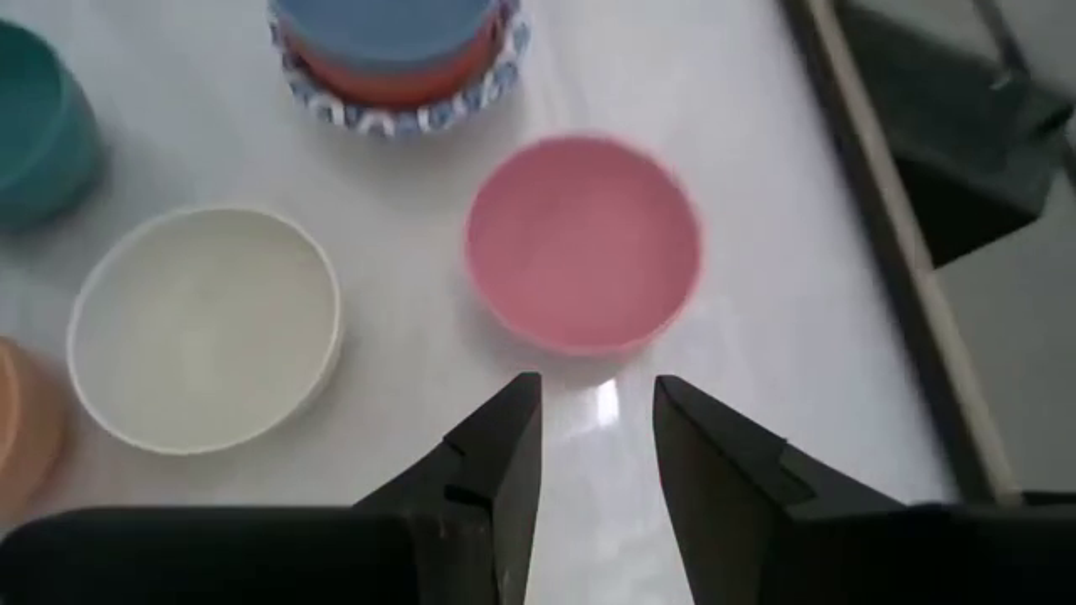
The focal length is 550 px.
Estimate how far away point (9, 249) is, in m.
0.393
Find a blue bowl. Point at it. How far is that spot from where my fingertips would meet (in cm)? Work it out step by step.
Where the fingertips would meet: pixel (593, 397), depth ≈ 10.9 cm
Blue bowl: pixel (51, 142), depth ≈ 33.5 cm
Forward = object depth - fingertip depth = 33.5 - 10.9 = 22.6 cm
Right of the fingertips ≈ -31.5 cm
Down from the fingertips ≈ -12.0 cm
Total distance = √(forward² + right² + down²) = √(22.6² + (-31.5)² + (-12.0)²) = 40.6 cm
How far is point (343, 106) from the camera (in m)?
0.373
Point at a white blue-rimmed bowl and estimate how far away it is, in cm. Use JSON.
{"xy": [379, 123], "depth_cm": 37.4}
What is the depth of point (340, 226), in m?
0.408
